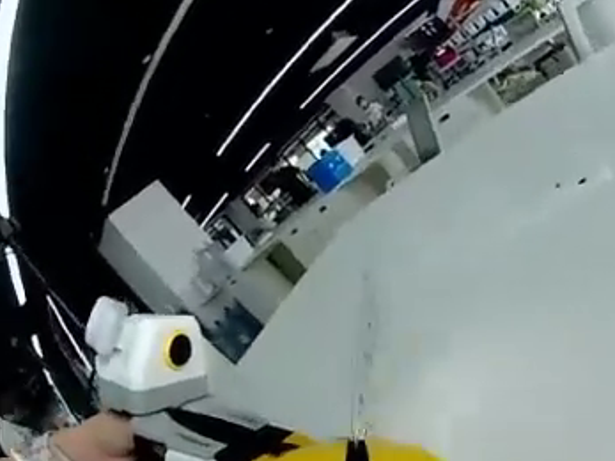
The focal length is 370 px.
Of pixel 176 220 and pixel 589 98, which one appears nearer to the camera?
pixel 589 98

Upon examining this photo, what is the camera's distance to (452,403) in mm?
218

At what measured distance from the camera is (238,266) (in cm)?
378.8

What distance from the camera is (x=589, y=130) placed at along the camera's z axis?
0.364 meters

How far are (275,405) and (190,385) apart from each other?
0.799 feet

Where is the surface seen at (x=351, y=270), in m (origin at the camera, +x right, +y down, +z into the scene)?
(0.081, 0.073, 0.678)

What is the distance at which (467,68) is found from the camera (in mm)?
4220

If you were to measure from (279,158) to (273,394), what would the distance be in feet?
17.632

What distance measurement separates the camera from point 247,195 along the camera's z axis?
18.239 feet

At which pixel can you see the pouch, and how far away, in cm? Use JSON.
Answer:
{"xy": [362, 362], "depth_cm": 36.9}

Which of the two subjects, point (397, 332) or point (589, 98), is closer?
point (397, 332)

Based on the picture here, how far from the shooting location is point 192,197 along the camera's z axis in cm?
585.4

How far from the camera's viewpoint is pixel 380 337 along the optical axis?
381mm

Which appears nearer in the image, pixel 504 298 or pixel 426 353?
pixel 504 298

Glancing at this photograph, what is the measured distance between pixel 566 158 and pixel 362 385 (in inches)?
13.74

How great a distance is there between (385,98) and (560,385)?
565.7 cm

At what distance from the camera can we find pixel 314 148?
5.664 meters

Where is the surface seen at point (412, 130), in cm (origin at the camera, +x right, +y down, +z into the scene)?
(60.7, -61.1, 212.5)
